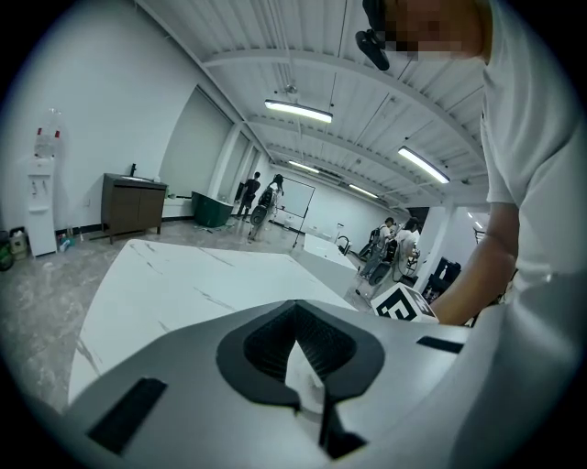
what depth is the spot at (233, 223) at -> 12.8 feet
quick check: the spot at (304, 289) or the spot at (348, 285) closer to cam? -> The spot at (304, 289)
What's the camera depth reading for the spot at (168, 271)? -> 1.0 feet
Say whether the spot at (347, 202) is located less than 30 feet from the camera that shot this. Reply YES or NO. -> YES
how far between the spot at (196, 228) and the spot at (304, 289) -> 9.4 feet
